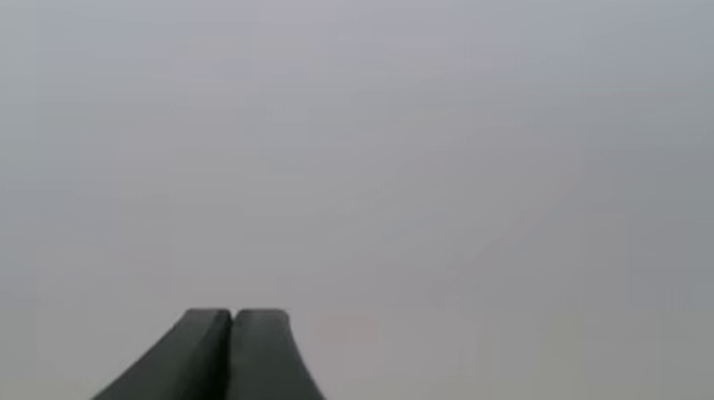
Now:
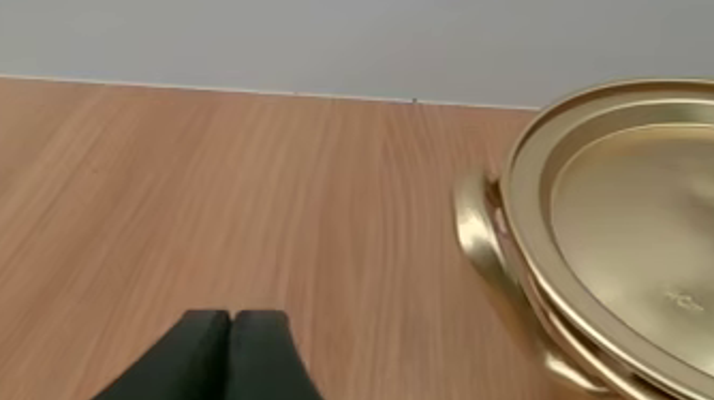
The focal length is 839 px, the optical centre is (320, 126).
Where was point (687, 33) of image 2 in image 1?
out of view
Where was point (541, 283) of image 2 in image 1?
out of view
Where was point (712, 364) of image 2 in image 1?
out of view
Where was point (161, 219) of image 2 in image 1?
out of view
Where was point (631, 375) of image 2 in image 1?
out of view
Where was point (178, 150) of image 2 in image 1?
out of view
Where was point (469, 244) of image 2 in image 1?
out of view
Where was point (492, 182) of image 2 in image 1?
out of view
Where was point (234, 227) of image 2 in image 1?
out of view
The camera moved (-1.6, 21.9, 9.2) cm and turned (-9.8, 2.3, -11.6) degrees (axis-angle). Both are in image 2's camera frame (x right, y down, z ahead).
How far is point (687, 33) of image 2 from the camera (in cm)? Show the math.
Match in image 1: out of view, so can't triangulate
Depth ~ 46.1 cm
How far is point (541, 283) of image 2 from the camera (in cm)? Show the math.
Match in image 1: out of view, so can't triangulate
Depth ~ 24.1 cm
